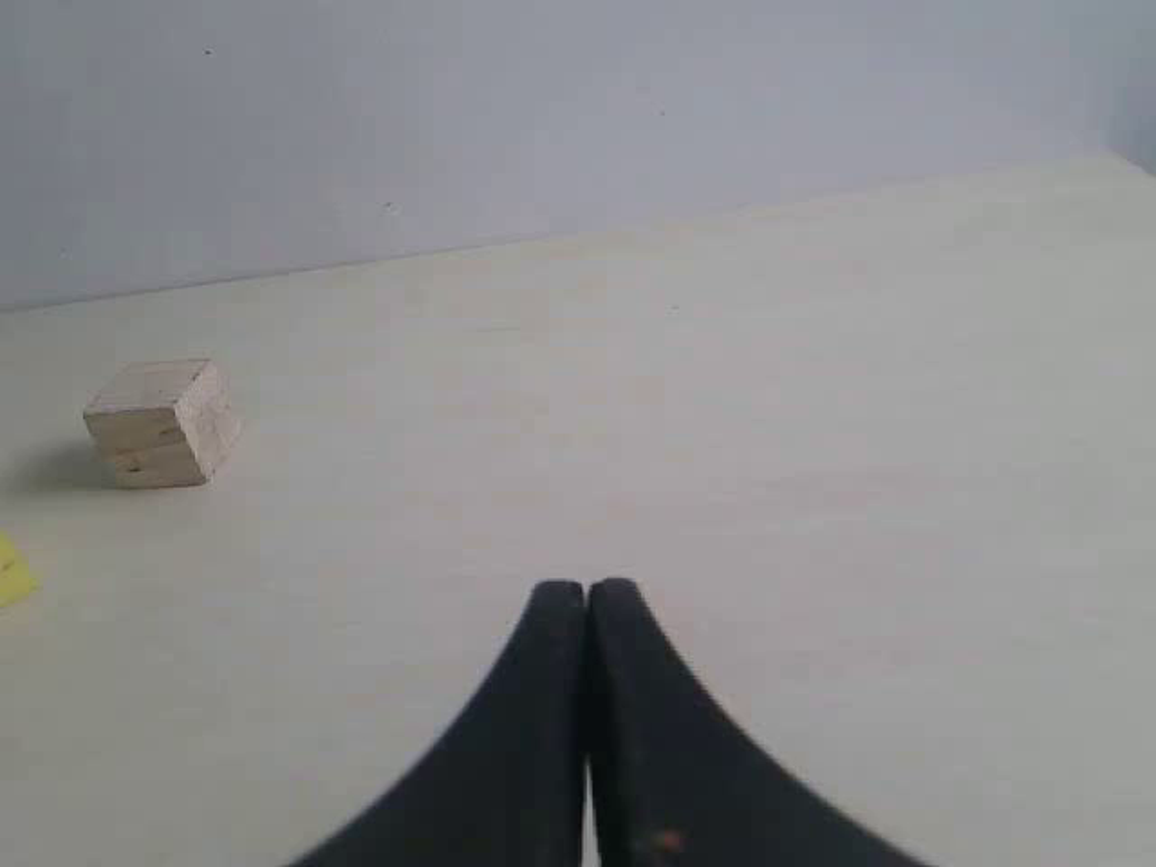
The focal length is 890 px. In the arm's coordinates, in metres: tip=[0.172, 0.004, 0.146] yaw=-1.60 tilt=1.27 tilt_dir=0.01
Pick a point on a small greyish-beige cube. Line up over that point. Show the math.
Small greyish-beige cube: pixel (163, 423)
Spot straight below the gripper: below the image
Offset right in the image ≈ -0.224 m
Offset up in the image ≈ 0.271 m
Image right, in the arm's axes = (cos(yaw), sin(yaw)) = (cos(-1.60), sin(-1.60)) = (-0.029, -1.000)
Image up, in the arm's axes = (-sin(yaw), cos(yaw)) = (1.000, -0.029)
Move = offset right · image right + offset up · image up = -0.224 · (-0.029, -1.000) + 0.271 · (1.000, -0.029) = (0.277, 0.216) m
Target = tip + move = (0.172, 0.004) + (0.277, 0.216) = (0.449, 0.220) m
Length of the move = √(0.277² + 0.216²) = 0.351 m
Lined up before the move (within 0.02 m)? 0.351 ≥ 0.02, so no
